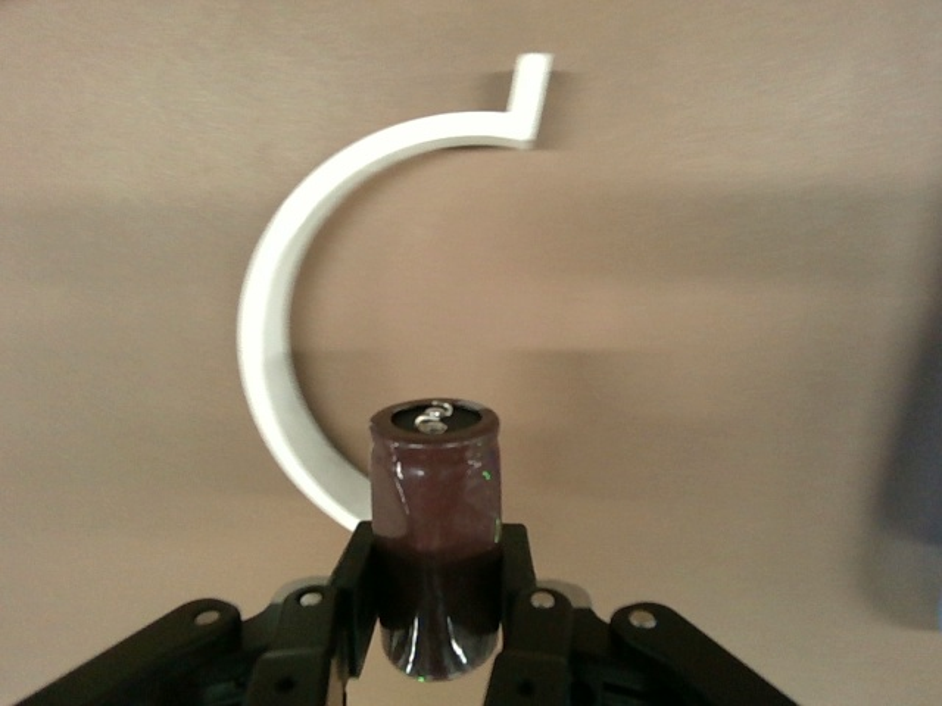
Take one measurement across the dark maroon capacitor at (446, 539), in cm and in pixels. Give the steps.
True span ≈ 2.9 cm
Opposite edges: (374, 539), (499, 539)
Apparent span = 499 - 374 = 125 px
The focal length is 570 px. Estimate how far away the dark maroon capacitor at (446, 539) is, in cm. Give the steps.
Depth = focal length · true span / apparent span = 570 · 2.9 / 125 = 13.2 cm
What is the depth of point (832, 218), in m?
0.20
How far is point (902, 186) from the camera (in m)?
0.19
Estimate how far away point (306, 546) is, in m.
0.25
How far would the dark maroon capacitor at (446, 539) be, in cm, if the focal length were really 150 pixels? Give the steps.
Depth = focal length · true span / apparent span = 150 · 2.9 / 125 = 3.5 cm
